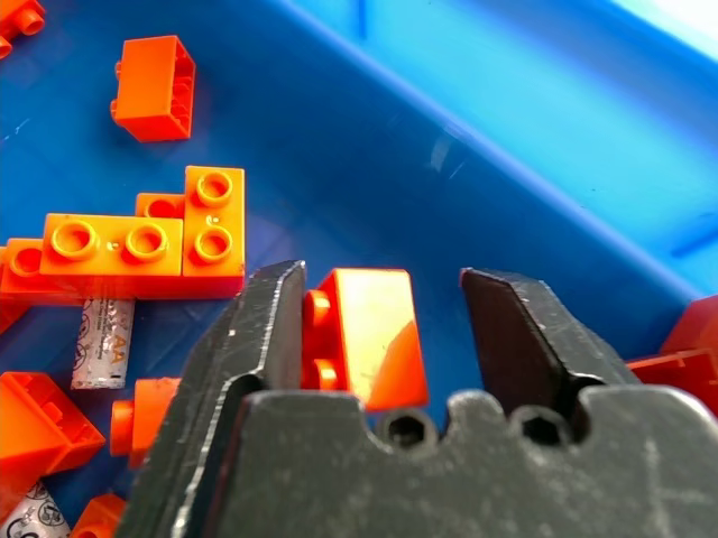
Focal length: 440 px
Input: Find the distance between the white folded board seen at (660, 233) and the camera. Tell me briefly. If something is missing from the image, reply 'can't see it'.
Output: can't see it
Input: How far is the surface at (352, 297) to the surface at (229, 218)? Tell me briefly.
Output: Estimated: 4.2 cm.
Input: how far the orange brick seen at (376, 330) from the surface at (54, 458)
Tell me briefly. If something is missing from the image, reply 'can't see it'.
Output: approx 9.0 cm
